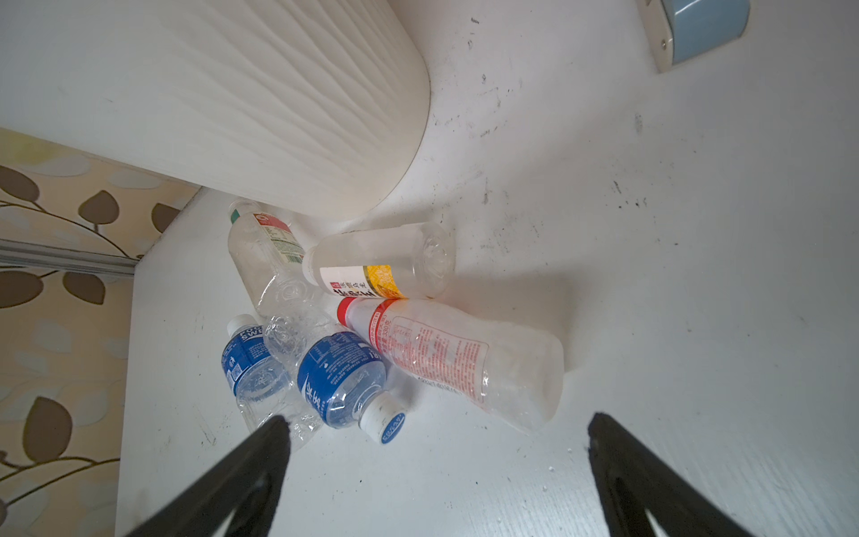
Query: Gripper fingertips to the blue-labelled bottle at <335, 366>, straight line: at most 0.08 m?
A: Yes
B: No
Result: B
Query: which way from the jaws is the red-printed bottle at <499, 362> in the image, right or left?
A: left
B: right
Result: B
